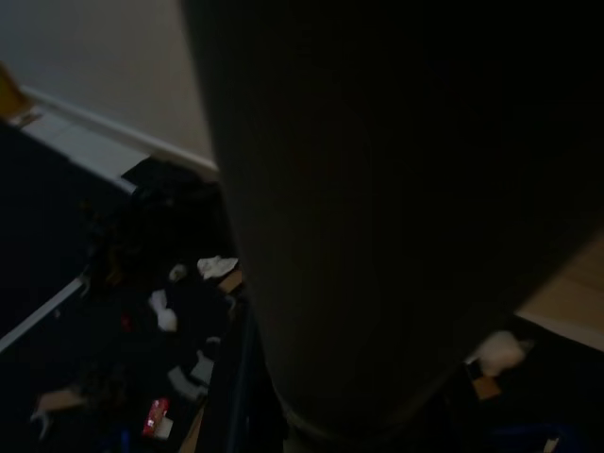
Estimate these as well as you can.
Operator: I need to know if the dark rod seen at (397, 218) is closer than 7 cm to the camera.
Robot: yes
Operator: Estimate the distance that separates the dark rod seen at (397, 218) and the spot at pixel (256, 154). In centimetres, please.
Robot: Roughly 1.6 cm in a straight line.
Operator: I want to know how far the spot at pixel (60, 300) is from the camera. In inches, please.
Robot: Looks like 38.3 in.
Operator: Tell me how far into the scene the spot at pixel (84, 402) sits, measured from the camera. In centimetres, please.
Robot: Somewhere near 76.8 cm.
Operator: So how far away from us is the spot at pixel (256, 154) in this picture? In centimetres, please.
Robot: The spot at pixel (256, 154) sits about 4.0 cm away.
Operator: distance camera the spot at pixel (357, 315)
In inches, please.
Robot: Its depth is about 1.8 in.
